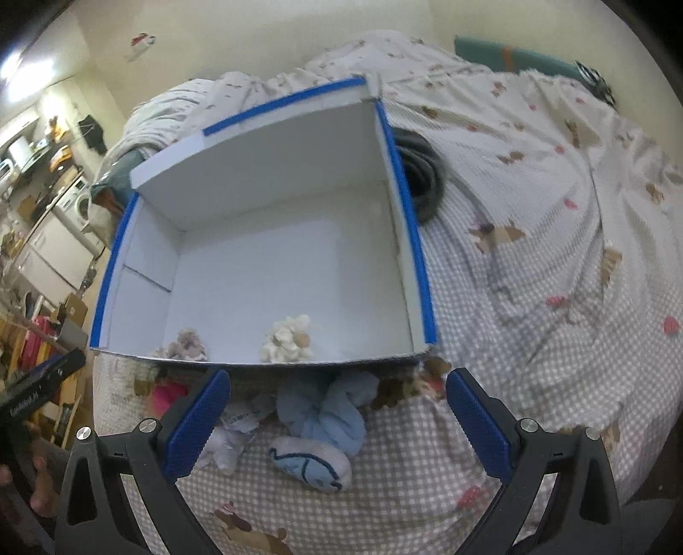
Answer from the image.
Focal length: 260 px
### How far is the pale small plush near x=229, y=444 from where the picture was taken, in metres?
approx. 0.188 m

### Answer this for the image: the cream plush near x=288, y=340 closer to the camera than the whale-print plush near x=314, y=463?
no

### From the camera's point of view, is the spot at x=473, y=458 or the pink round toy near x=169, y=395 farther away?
the pink round toy near x=169, y=395

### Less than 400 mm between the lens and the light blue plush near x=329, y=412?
yes

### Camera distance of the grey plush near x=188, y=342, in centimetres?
approx. 28.9 cm

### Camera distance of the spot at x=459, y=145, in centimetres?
approx. 37.4 cm

